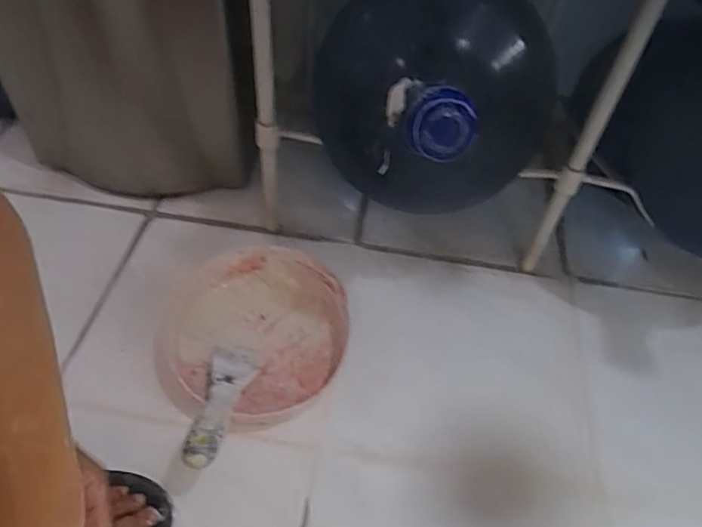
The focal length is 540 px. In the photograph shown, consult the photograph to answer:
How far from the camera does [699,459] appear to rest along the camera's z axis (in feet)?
1.887

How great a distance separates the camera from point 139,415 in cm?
58.0

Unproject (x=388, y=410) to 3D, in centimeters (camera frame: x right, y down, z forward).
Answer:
(4.2, 16.5, 60.5)

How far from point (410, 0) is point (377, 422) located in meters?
0.473

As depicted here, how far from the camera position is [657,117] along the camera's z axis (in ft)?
2.388

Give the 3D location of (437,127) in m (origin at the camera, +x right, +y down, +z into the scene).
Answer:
(0.071, -0.111, 0.440)

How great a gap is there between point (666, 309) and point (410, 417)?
400 mm

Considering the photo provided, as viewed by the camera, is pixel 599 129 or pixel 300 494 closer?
pixel 300 494

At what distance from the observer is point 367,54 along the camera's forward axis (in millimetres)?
706

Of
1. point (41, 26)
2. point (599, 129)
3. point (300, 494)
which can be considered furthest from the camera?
point (41, 26)

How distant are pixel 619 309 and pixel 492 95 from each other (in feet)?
1.116

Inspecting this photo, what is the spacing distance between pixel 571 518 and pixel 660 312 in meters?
0.331

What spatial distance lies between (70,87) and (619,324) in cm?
79.1

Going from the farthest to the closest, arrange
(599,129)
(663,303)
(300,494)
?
(663,303)
(599,129)
(300,494)

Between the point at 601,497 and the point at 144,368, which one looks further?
the point at 144,368

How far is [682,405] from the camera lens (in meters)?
0.621

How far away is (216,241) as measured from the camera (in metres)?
0.731

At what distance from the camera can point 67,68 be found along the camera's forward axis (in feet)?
2.285

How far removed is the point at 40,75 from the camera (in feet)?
2.309

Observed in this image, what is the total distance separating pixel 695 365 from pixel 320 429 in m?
0.470

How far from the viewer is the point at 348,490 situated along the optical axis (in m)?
0.539

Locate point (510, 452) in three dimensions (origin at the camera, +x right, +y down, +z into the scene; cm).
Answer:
(17.2, 20.3, 57.6)

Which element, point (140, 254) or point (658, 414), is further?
point (140, 254)
